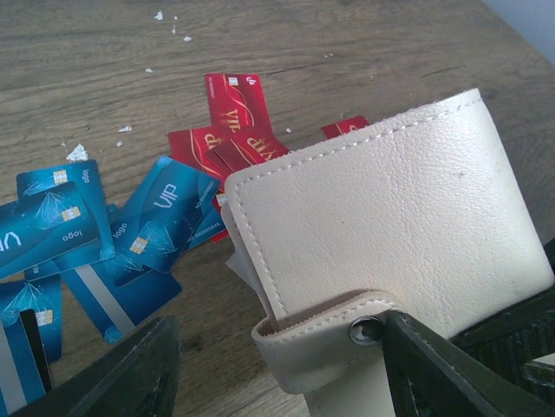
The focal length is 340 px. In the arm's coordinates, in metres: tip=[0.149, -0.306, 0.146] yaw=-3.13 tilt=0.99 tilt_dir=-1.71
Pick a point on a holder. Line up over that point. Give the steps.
Holder: pixel (390, 208)
Where the gripper would land: (283, 335)
Gap right in the image ≈ 0.021 m
Gap up in the image ≈ 0.026 m
Image right, in the arm's axes = (cos(yaw), sin(yaw)) = (cos(-3.13), sin(-3.13)) = (-1.000, -0.012)
Image up, in the arm's axes = (-sin(yaw), cos(yaw)) = (0.012, -1.000)
Move = gap right × image right + gap up × image up = 0.021 × (-1.000, -0.012) + 0.026 × (0.012, -1.000) = (-0.021, -0.026) m
Target = tip + move = (0.149, -0.306) + (-0.021, -0.026) = (0.128, -0.332) m
Length of the move = √((-0.021)² + (-0.026)²) = 0.033 m
Lined up already (within 0.02 m)? 0.033 ≥ 0.02, so no
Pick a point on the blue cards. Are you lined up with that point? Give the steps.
Blue cards: pixel (156, 217)
Where the gripper would land: (283, 335)
Gap right in the image ≈ -0.066 m
Gap up in the image ≈ 0.105 m
Image right, in the arm's axes = (cos(yaw), sin(yaw)) = (cos(-3.13), sin(-3.13)) = (-1.000, -0.012)
Image up, in the arm's axes = (-sin(yaw), cos(yaw)) = (0.012, -1.000)
Move = gap right × image right + gap up × image up = -0.066 × (-1.000, -0.012) + 0.105 × (0.012, -1.000) = (0.067, -0.104) m
Target = tip + move = (0.149, -0.306) + (0.067, -0.104) = (0.216, -0.410) m
Length of the move = √(0.067² + (-0.104)²) = 0.124 m
Lined up (within 0.02 m)? 0.124 ≥ 0.02, so no
